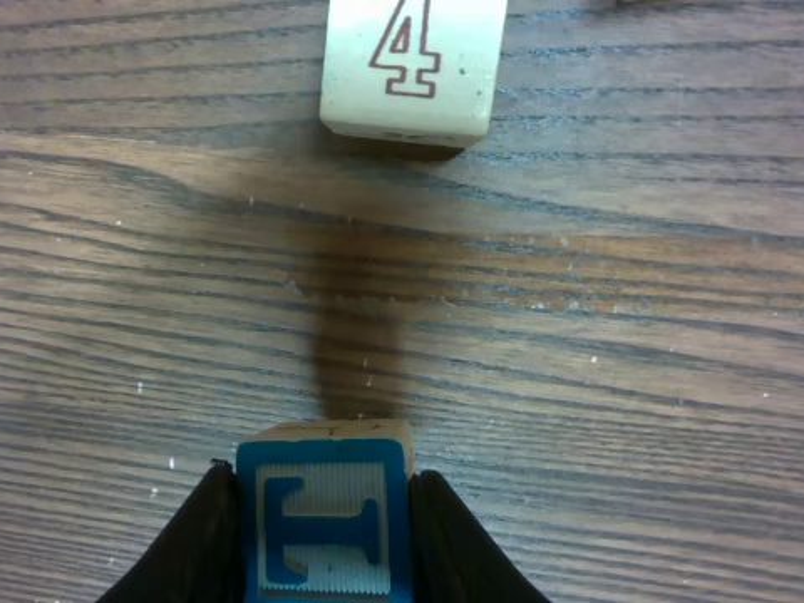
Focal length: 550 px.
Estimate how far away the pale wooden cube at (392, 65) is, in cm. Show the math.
Physical span ≈ 2.9 cm
Opposite edges: (326, 59), (494, 75)
Span in pixels = √((494 - 326)² + (75 - 59)²) = 169 px
Distance = focal length · physical span / span in pixels = 550 · 2.9 / 169 = 9.4 cm
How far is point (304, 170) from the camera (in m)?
0.130
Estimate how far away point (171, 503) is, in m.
0.151
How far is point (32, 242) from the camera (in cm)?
14.0
